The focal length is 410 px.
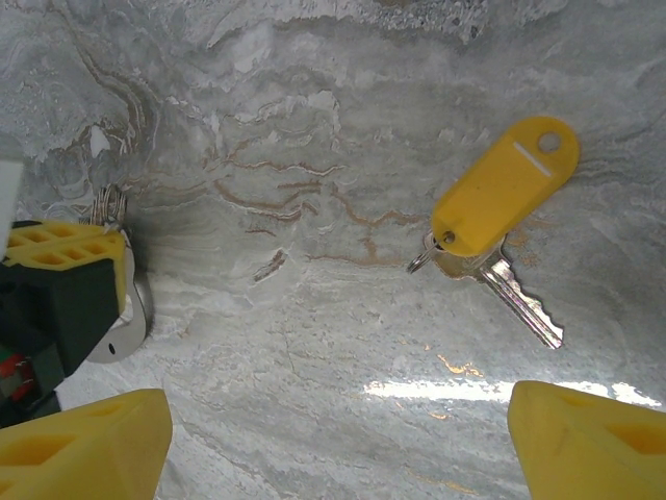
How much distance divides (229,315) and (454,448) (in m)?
0.12

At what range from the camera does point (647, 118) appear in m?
0.10

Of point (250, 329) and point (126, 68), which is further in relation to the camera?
point (126, 68)

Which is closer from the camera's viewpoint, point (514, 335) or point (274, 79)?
point (514, 335)

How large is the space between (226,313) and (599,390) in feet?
0.52

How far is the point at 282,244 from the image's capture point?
176 mm

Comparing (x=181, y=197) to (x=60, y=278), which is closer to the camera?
(x=60, y=278)

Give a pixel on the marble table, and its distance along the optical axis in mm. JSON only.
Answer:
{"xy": [312, 125], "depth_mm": 158}

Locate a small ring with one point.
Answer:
(421, 257)

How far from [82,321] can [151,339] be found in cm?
7.6

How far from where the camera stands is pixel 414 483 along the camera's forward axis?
0.16 m

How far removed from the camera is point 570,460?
72 millimetres

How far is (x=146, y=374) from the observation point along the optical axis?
258 mm

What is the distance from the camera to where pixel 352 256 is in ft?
0.52

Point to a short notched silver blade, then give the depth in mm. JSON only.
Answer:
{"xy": [519, 297], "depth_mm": 126}

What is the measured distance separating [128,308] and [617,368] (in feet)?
0.83

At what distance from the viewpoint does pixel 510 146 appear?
0.387 ft

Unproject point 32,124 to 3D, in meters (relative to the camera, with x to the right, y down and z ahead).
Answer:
(-0.215, -0.090, 0.287)

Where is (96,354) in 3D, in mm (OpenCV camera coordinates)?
(-167, 73, 283)

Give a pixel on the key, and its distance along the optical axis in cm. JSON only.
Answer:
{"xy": [489, 204], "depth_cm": 12.2}

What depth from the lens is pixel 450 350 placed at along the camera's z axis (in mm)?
142
